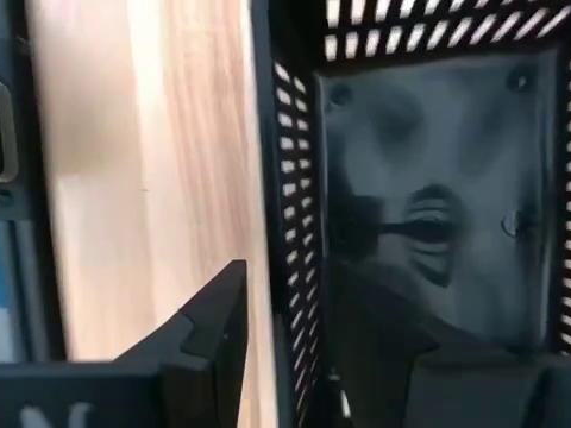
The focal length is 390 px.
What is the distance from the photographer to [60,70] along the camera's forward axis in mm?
168

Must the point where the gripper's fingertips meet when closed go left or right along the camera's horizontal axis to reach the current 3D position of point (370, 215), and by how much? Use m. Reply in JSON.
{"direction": "right", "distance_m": 0.035}

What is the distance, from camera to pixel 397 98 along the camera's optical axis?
16.0 centimetres

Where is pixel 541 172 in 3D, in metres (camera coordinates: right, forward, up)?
(0.100, 0.159, 0.016)

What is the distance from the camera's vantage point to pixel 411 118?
0.16m

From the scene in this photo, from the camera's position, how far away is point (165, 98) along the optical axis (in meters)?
0.17

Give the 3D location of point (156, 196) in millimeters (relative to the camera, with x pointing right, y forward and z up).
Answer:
(-58, 170, 8)

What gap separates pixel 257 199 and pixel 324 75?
58mm

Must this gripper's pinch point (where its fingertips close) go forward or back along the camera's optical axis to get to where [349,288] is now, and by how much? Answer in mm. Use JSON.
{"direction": "back", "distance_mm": 23}

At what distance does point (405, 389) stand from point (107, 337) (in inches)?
6.35

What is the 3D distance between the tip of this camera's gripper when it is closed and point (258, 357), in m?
0.07

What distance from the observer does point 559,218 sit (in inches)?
6.20

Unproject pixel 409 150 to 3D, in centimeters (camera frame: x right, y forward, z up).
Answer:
(5.0, 16.3, 2.6)

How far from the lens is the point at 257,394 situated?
0.17 meters

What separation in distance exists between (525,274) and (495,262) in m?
0.01

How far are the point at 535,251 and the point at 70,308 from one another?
8.29 inches

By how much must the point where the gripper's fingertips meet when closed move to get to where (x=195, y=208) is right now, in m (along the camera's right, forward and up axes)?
(-0.041, 0.058, 0.021)

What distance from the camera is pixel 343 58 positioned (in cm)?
15.5

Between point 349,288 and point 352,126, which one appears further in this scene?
point 352,126

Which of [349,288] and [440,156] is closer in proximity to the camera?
[349,288]

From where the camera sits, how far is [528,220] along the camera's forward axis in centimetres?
16.3

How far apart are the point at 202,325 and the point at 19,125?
15.4cm

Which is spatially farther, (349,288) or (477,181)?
(477,181)

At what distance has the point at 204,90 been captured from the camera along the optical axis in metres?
0.16
